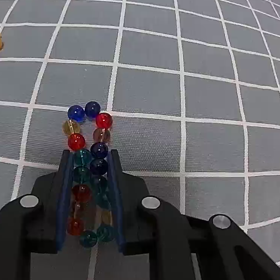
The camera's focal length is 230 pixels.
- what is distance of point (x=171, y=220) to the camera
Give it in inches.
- The depth is 2.9 inches.
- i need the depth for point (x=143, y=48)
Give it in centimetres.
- Estimated at 16.8 centimetres.
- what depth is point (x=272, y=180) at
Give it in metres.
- 0.156 metres or so.
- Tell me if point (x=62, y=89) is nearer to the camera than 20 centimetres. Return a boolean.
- True
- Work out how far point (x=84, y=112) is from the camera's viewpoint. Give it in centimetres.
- Point (x=84, y=112) sits about 13.3 centimetres away.
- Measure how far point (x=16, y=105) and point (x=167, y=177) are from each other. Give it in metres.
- Around 0.107 metres.
